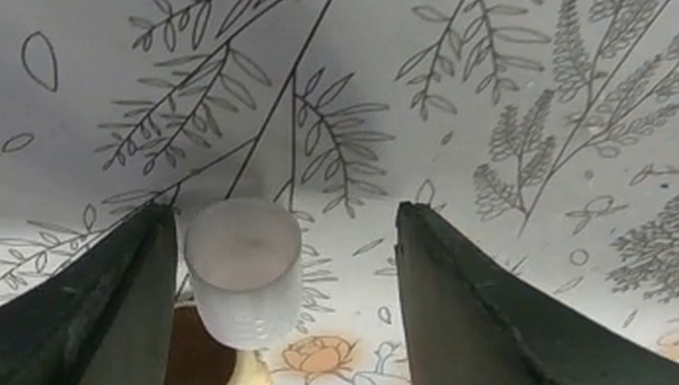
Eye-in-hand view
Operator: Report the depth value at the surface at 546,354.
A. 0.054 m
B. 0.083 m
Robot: B. 0.083 m
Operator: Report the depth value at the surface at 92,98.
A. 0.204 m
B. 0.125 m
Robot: B. 0.125 m
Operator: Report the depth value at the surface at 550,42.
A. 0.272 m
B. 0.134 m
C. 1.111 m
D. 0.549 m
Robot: B. 0.134 m
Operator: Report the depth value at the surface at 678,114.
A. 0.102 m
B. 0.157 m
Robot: B. 0.157 m
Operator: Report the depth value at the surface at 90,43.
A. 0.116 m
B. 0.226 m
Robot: A. 0.116 m
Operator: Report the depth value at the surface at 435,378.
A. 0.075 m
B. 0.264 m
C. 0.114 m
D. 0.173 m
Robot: C. 0.114 m
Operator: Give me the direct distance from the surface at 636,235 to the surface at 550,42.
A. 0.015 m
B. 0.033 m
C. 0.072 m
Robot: C. 0.072 m
